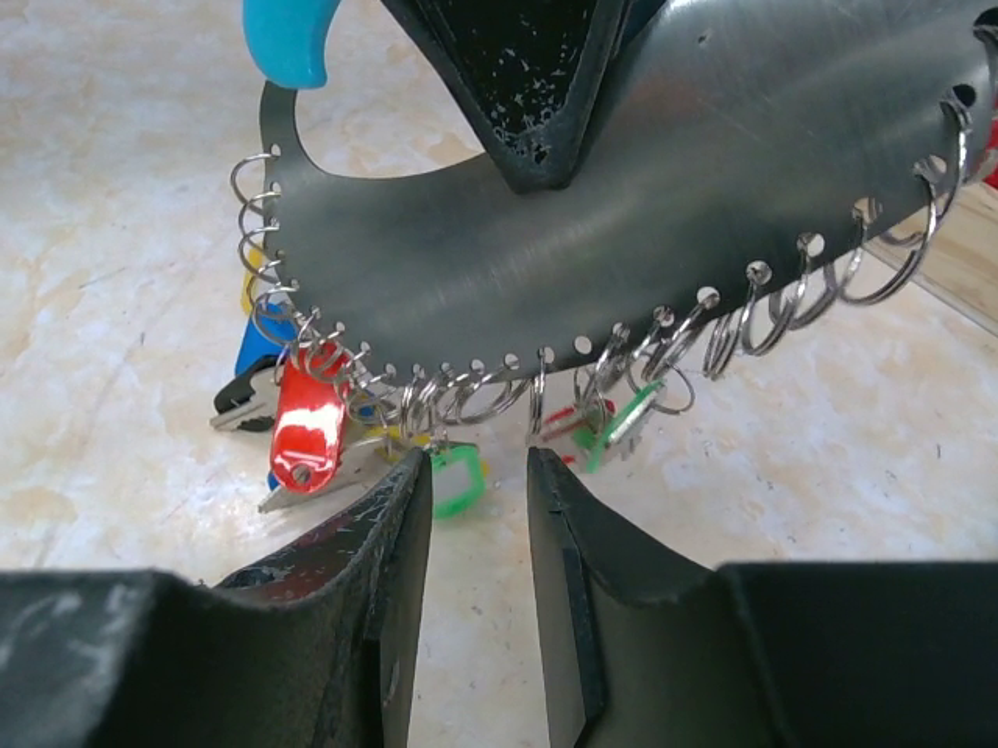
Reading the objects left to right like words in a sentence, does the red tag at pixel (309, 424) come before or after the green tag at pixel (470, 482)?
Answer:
Before
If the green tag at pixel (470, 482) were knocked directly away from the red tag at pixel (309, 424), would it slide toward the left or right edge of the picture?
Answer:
Right
